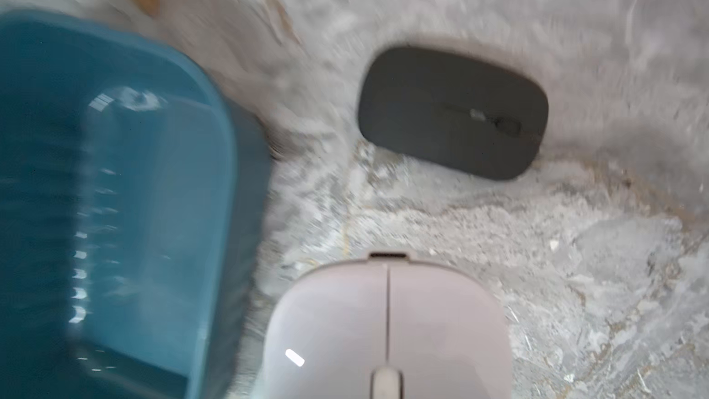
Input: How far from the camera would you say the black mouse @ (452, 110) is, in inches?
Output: Approximately 7 in
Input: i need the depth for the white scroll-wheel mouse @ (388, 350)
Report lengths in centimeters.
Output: Approximately 7 cm
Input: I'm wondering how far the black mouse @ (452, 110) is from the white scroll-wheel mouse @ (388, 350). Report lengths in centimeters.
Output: Approximately 15 cm
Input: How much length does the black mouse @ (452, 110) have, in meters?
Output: Approximately 0.11 m
